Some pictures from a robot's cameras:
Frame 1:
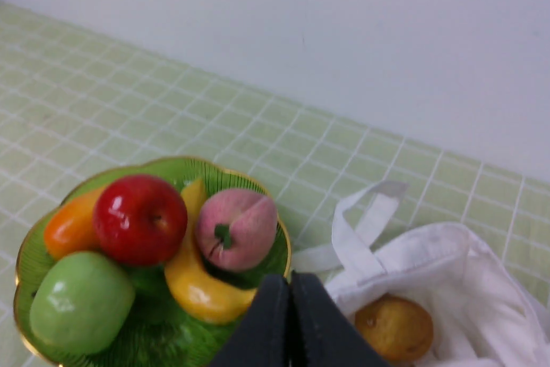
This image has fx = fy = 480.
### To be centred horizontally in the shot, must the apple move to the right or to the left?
right

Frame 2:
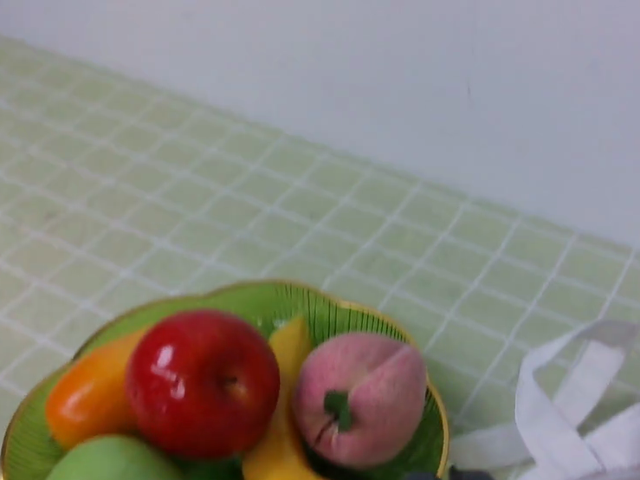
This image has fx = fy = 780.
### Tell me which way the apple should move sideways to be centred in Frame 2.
right

